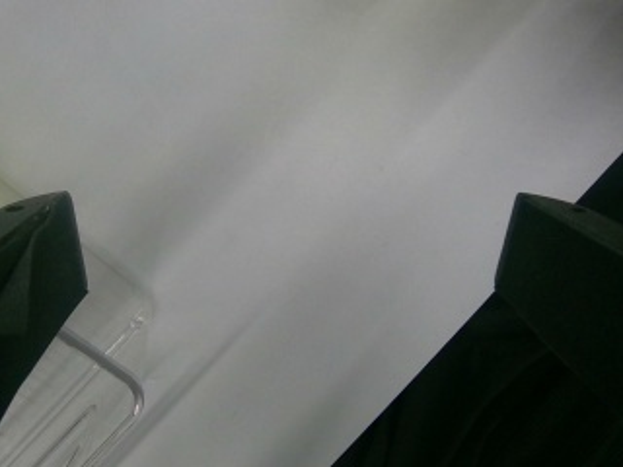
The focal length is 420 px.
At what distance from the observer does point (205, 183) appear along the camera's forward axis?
185 mm

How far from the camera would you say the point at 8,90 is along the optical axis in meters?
0.154

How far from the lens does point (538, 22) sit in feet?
0.903

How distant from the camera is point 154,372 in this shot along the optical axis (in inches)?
6.85

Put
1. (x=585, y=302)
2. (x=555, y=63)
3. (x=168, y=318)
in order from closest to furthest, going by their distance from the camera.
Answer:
1. (x=585, y=302)
2. (x=168, y=318)
3. (x=555, y=63)

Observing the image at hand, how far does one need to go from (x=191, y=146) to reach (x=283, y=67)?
0.061 m

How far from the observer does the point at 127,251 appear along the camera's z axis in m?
0.171

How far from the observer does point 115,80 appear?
0.562ft

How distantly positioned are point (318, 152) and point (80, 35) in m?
0.115

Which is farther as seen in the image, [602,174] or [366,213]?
[602,174]

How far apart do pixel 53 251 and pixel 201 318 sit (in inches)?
4.46

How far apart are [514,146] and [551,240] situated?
0.199m

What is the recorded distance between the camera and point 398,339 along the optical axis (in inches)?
8.82

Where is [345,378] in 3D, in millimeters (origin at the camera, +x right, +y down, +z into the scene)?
(16, 72, 211)

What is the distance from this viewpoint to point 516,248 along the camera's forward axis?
95mm

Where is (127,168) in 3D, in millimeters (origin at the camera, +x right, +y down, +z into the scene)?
(-78, -28, 172)

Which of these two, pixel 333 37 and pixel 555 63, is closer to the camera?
pixel 333 37
